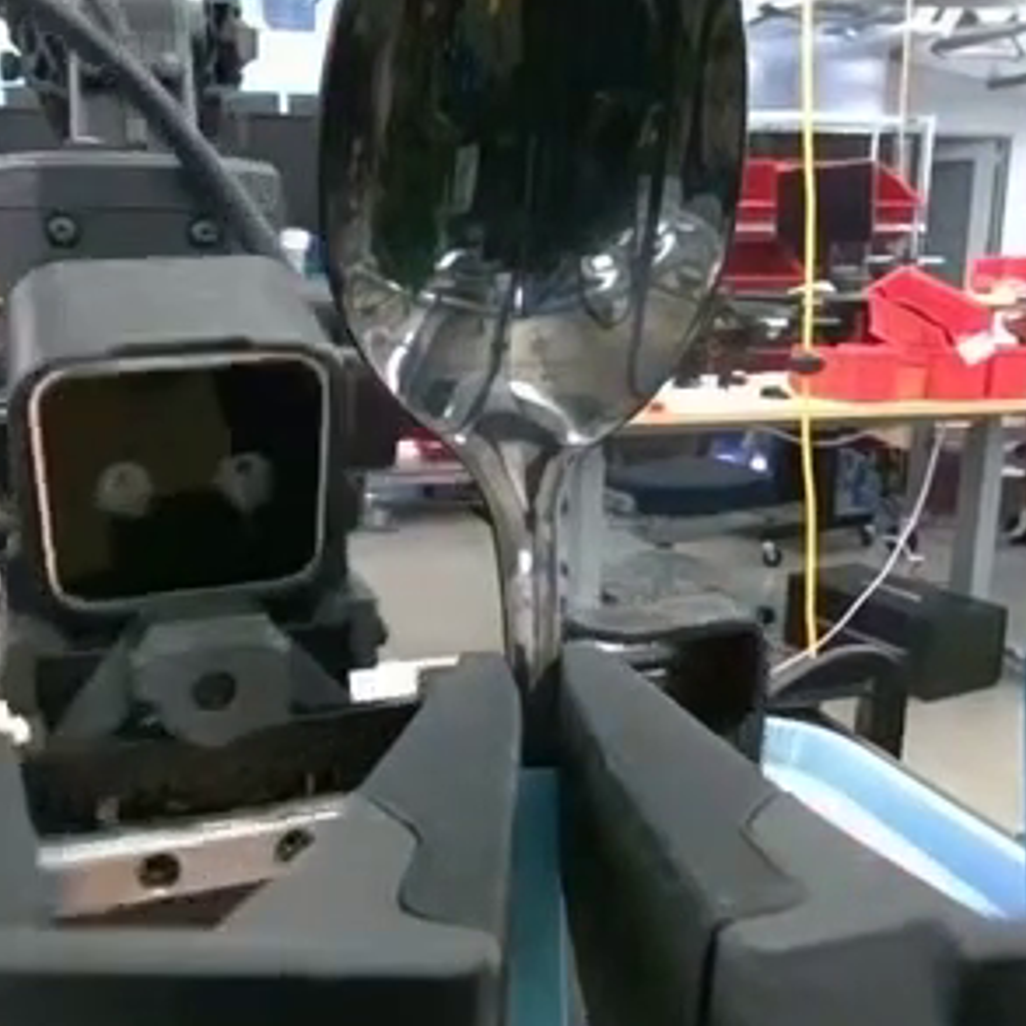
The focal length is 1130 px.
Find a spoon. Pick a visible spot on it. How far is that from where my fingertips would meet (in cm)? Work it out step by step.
Where the fingertips would meet: pixel (513, 693), depth ~ 10.9 cm
Spoon: pixel (537, 162), depth ~ 10.7 cm
Forward = object depth - fingertip depth = 10.7 - 10.9 = -0.2 cm
Right of the fingertips ~ 0.2 cm
Down from the fingertips ~ -5.1 cm
Distance = sqrt(forward**2 + right**2 + down**2) = sqrt((-0.2)**2 + 0.2**2 + (-5.1)**2) = 5.1 cm
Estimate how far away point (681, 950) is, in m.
0.062
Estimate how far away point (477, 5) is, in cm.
10.2
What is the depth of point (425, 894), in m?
0.060
